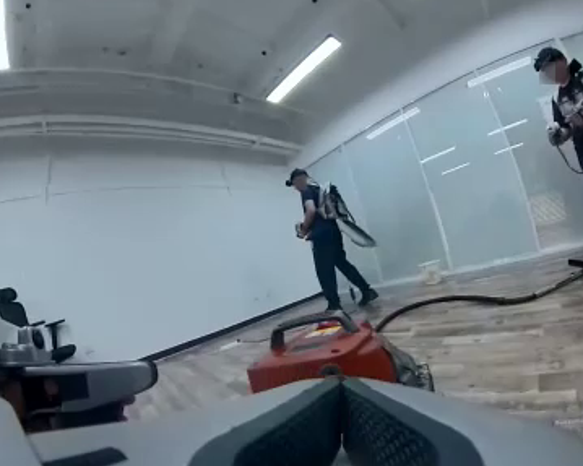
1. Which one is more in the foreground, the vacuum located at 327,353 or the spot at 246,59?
The vacuum located at 327,353, by the look of it.
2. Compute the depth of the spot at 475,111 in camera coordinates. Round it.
Depth: 229 centimeters.
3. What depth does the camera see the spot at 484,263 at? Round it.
About 233 centimeters.
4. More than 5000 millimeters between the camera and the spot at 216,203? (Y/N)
N
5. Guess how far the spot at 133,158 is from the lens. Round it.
Looks like 316 centimeters.
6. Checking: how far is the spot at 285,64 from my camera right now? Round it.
It's about 343 centimeters away.
